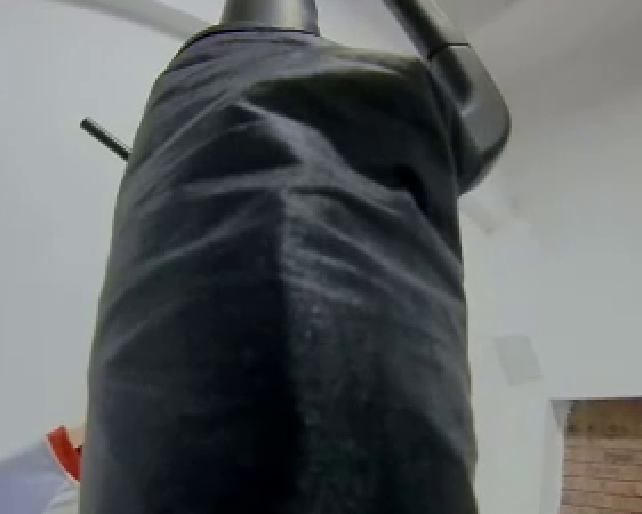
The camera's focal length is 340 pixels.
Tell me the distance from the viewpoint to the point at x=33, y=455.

7.9 inches

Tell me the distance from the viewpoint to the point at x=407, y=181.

3.3 inches

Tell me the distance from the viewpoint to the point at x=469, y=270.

54.6 inches

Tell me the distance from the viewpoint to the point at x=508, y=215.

66.5 inches

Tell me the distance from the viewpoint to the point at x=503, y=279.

60.6 inches

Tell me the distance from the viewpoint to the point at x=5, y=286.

18.6 inches

